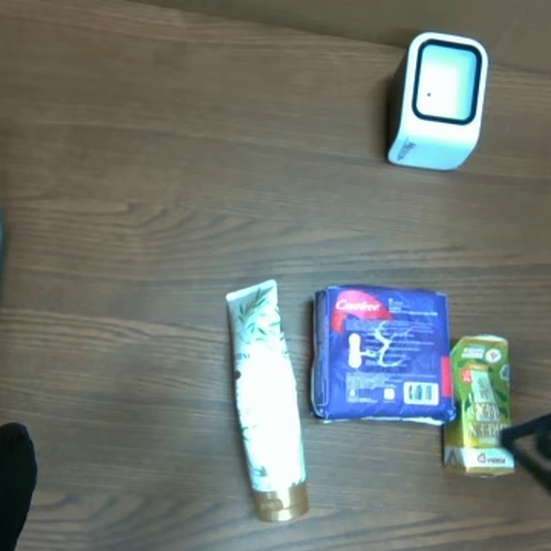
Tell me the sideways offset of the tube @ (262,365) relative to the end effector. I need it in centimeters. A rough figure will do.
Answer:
Around 2 cm to the left.
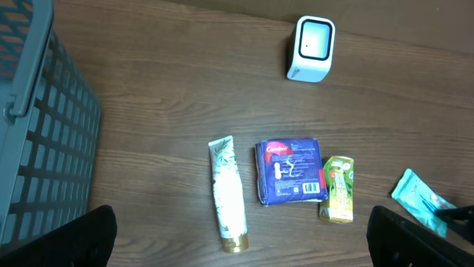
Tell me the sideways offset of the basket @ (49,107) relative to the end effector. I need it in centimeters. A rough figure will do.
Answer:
Around 22 cm to the left.
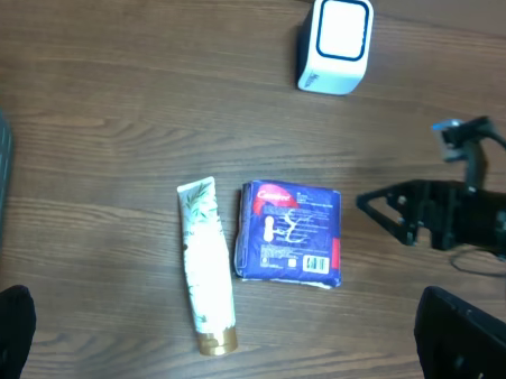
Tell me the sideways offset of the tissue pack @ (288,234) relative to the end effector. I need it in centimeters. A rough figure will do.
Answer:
Around 9 cm to the right.
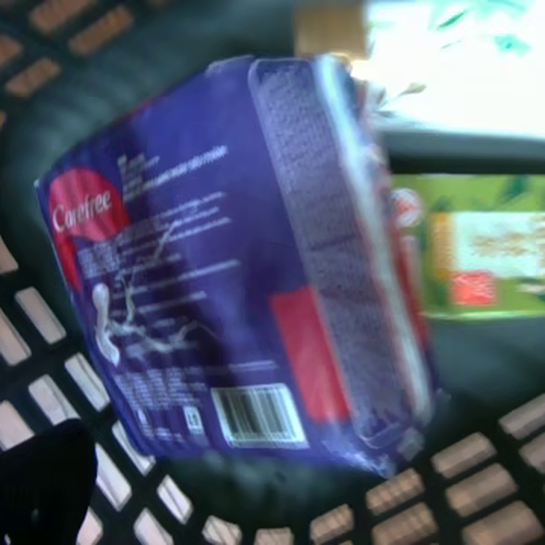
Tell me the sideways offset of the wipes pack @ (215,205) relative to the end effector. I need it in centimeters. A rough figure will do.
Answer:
Around 4 cm to the left.
